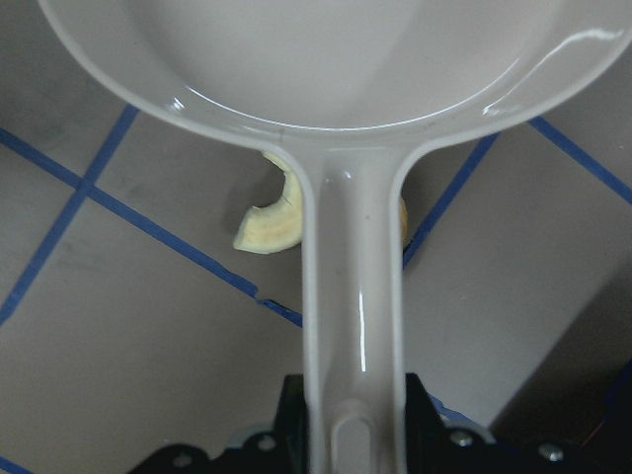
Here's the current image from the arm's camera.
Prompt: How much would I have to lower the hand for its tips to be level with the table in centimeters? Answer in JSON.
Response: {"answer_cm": 21.1}

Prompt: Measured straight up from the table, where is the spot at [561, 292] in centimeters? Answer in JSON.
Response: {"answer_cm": 0.0}

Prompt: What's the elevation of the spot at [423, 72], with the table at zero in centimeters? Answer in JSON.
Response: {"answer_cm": 15.4}

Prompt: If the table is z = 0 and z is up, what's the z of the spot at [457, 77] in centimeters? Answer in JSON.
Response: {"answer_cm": 15.9}

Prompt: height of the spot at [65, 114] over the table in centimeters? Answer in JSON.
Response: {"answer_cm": 0.0}

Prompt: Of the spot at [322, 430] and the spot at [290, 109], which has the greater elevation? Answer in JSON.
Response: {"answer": "spot at [322, 430]"}

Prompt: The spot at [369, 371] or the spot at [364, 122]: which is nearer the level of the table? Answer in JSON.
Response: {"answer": "spot at [364, 122]"}

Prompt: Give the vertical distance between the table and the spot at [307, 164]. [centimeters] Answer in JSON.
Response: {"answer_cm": 20.2}

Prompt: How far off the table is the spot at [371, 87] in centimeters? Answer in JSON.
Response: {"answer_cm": 14.6}

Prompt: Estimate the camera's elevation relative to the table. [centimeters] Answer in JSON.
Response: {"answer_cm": 35.7}

